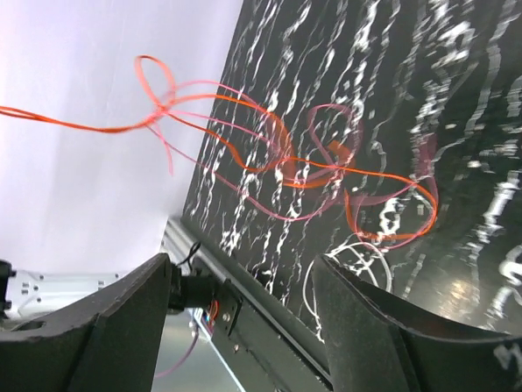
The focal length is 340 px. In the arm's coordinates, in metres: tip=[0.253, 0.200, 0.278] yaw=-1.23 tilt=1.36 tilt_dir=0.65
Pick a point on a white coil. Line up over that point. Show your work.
White coil: pixel (360, 263)
Where the gripper would land: (491, 291)
Offset right in the picture ≈ -0.130 m
Offset up in the picture ≈ 0.045 m
Picture right, in the arm's axes = (cos(yaw), sin(yaw)) = (cos(-1.23), sin(-1.23)) = (0.334, -0.942)
Picture up, in the arm's axes = (-sin(yaw), cos(yaw)) = (0.942, 0.334)
Move = offset right × picture right + offset up × picture up = -0.130 × (0.334, -0.942) + 0.045 × (0.942, 0.334) = (-0.001, 0.137) m
Goal = tip + move = (0.253, 0.200) + (-0.001, 0.137) = (0.252, 0.337) m
Length of the move = √((-0.001)² + 0.137²) = 0.137 m
Lined up before moving (within 0.02 m)? 0.137 ≥ 0.02, so no
